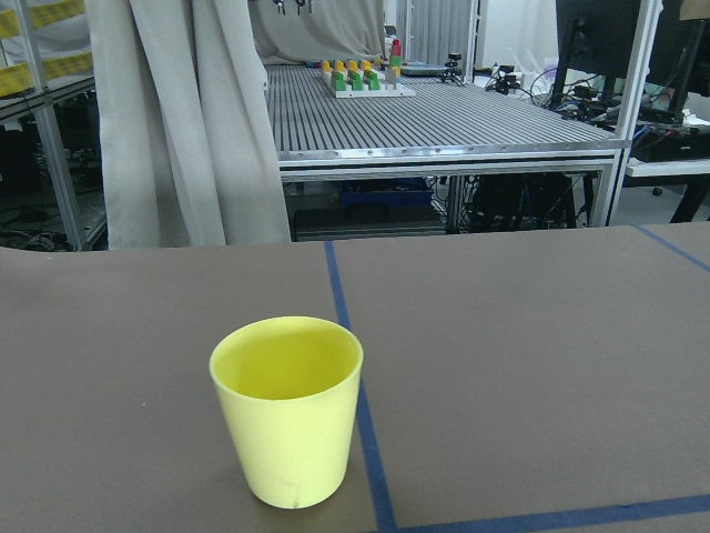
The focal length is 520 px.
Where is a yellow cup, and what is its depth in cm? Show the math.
Location: (284, 372)
Opposite edges: (273, 319), (329, 494)
Span in the image = √((329 - 273)² + (494 - 319)²) = 184 px
Actual span ≈ 10.3 cm
Distance = focal length × actual span / span in the image = 520 × 10.3 / 184 = 29.1 cm
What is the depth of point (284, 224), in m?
1.138
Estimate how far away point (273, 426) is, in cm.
24.5
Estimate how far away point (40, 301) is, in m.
0.495
